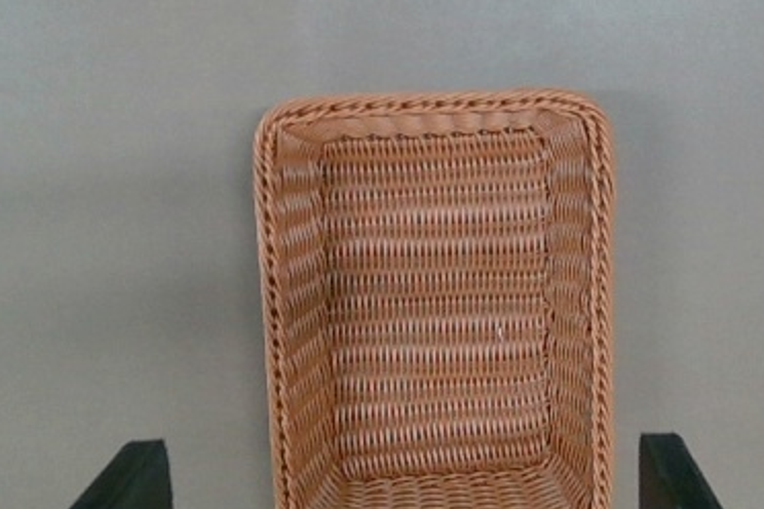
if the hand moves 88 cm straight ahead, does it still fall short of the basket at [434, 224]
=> Nope.
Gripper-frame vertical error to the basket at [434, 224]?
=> Down: 3.9 cm.
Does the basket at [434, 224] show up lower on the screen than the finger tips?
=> Nope.
